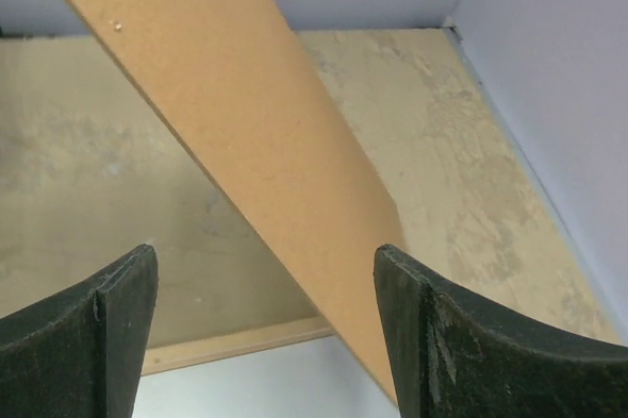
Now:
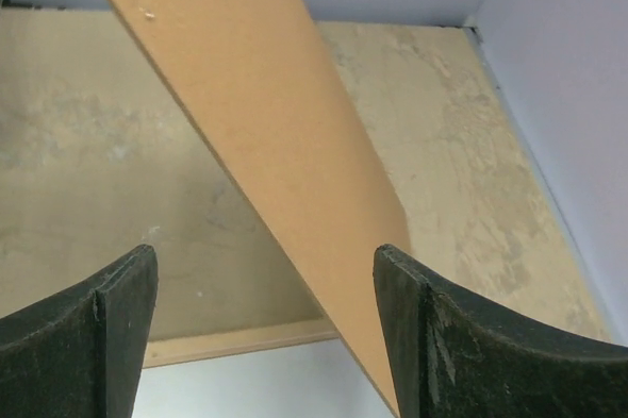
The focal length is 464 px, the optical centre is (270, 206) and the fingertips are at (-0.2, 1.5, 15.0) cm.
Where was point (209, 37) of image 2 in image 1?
[181, 50]
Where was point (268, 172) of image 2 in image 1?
[244, 169]
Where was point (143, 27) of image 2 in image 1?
[112, 37]
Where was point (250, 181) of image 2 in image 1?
[226, 177]
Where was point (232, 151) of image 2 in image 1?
[203, 146]
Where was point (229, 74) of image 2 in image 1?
[202, 82]
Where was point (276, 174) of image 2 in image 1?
[252, 171]
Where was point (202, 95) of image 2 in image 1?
[176, 100]
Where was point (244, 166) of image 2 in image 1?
[215, 159]
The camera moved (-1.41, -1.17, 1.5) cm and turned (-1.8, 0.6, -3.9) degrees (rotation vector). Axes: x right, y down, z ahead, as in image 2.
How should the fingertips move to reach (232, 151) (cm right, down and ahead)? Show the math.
Match in image 1: (203, 146)
Lens distortion: small
Without the rotation = (203, 146) rotated by (1.8, -0.6, 3.9) degrees = (202, 126)
Shift in x = 202 - 232 = -30 px
Pixels from centre = 202 - 270 = -68 px
Depth = (focal length * move right - pixels from centre * move ahead) / shift = (464 * (-1.41) - (-68) * 1.5) / (-30) = (-654.24 - (-102)) / (-30) = -552.24 / (-30) = 18.4 cm
Right of the camera = (x - centre x) * depth / focal length = (232 - 270) * 18.4 / 464 = -1.5 cm
Down from the camera = (y - centre y) * depth / focal length = (151 - 206) * 18.4 / 464 = -2.2 cm
Offset = (right, down, depth) - fingertips = (-1.5, -2.2, 18.4) - (-0.2, 1.5, 15.0) = (-1.3, -3.7, 3.4) cm
Between the fingers? no
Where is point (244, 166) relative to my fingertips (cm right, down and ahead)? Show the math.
Match in image 1: (215, 159)
Lens distortion: small
Without the rotation = (215, 159) rotated by (1.8, -0.6, 3.9) degrees = (214, 140)
Shift in x = 214 - 244 = -30 px
Pixels from centre = 214 - 270 = -56 px
Depth = (focal length * move right - pixels from centre * move ahead) / shift = (464 * (-1.41) - (-56) * 1.5) / (-30) = (-654.24 - (-84)) / (-30) = -570.24 / (-30) = 19.0 cm
Right of the camera = (x - centre x) * depth / focal length = (244 - 270) * 19.0 / 464 = -1.1 cm
Down from the camera = (y - centre y) * depth / focal length = (166 - 206) * 19.0 / 464 = -1.6 cm
Offset = (right, down, depth) - fingertips = (-1.1, -1.6, 19.0) - (-0.2, 1.5, 15.0) = (-0.9, -3.1, 4.0) cm
Between the fingers? no
